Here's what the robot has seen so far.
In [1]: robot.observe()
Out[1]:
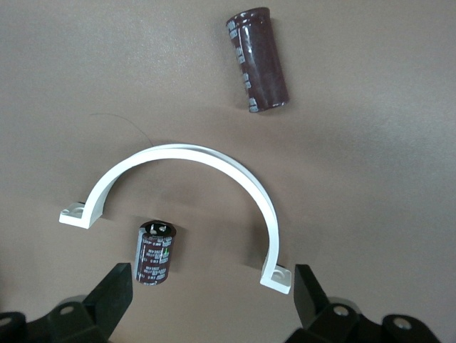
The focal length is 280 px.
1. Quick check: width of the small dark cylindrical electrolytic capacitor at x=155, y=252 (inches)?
Around 1.1 in
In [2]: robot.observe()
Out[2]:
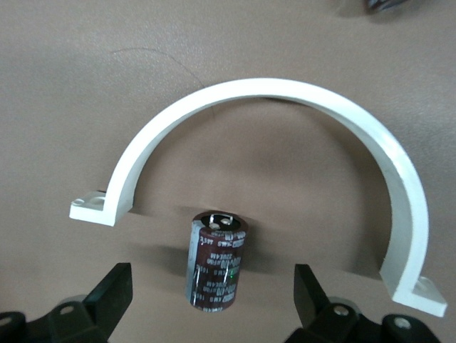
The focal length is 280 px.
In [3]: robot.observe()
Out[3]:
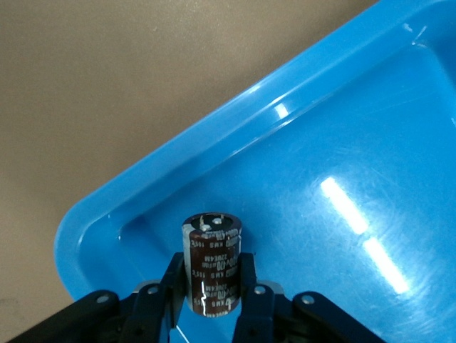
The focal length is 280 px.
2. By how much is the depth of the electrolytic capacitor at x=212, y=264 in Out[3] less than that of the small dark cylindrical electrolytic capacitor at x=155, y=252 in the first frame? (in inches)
3.6 in
